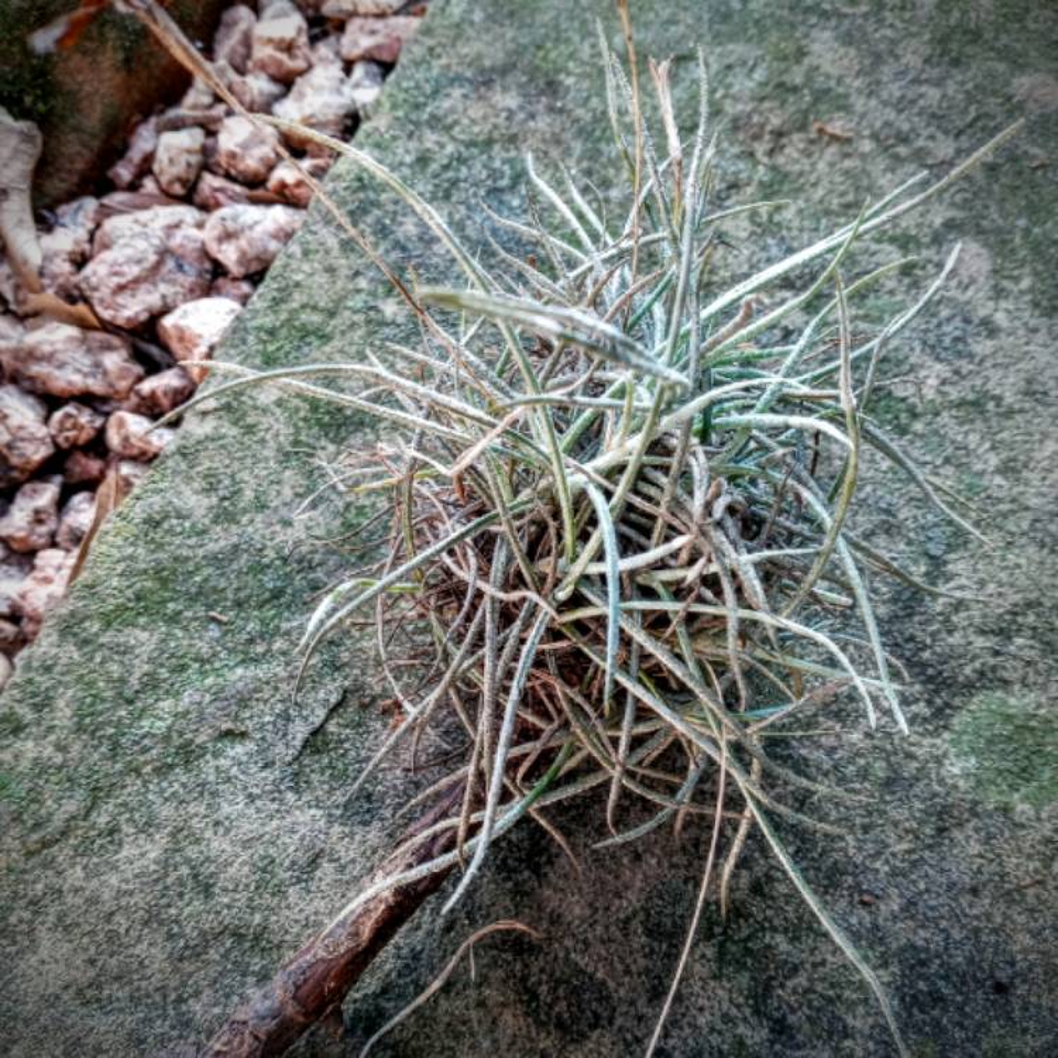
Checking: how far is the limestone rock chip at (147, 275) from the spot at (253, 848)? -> 123 millimetres
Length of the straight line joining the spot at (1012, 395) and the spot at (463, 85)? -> 116 millimetres
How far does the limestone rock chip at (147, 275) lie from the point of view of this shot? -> 283 millimetres
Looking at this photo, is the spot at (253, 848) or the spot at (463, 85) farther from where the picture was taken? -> the spot at (463, 85)
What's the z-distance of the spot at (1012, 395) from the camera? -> 235 millimetres
